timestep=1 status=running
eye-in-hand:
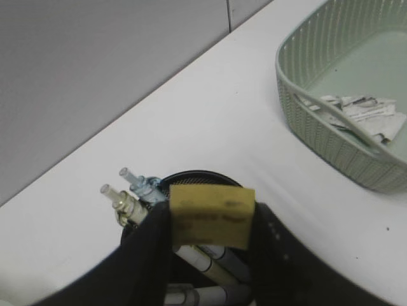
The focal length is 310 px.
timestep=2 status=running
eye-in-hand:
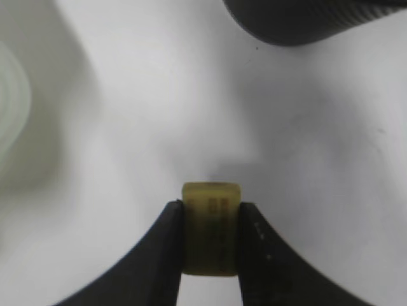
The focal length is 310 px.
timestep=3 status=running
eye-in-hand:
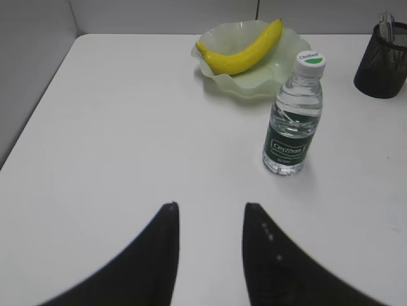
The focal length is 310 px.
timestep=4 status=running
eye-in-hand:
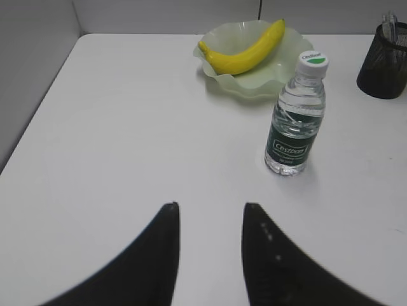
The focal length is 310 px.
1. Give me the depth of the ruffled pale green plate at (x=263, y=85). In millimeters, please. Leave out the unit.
501
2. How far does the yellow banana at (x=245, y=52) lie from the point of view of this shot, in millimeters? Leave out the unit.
579
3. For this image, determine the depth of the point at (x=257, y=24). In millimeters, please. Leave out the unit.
621
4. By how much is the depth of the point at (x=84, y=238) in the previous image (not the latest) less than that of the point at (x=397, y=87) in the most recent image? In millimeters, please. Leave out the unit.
155
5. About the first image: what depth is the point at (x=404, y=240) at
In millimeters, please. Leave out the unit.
242
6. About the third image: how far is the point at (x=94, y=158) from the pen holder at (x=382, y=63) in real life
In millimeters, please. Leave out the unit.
476
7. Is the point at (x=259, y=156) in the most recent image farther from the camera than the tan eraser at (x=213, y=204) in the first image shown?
Yes
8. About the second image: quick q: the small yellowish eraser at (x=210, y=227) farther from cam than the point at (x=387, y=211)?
No
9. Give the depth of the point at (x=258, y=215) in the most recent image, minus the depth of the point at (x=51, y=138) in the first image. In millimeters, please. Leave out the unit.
-199
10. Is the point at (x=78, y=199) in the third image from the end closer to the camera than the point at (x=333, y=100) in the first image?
Yes
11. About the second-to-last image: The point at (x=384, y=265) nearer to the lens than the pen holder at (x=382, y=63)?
Yes
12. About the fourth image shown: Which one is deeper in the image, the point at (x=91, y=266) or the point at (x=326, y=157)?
point at (x=326, y=157)
